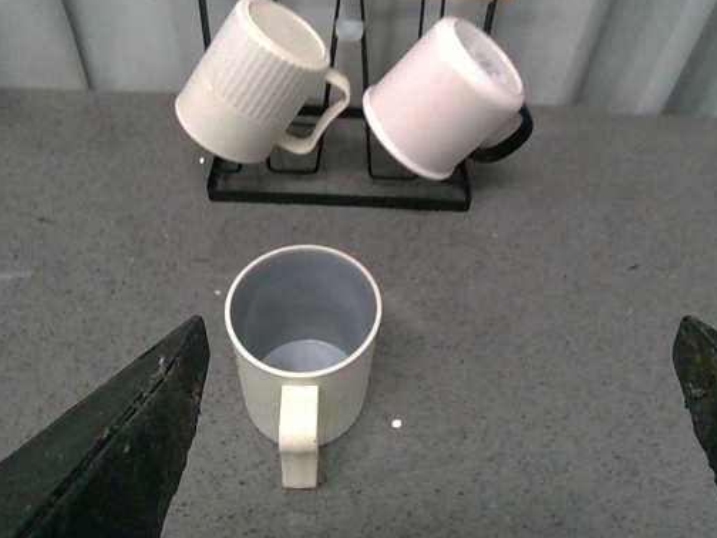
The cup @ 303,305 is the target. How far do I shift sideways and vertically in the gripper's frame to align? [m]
It's 0.060 m to the left and 0.165 m down.
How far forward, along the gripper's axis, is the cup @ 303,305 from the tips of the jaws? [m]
It's 0.203 m.
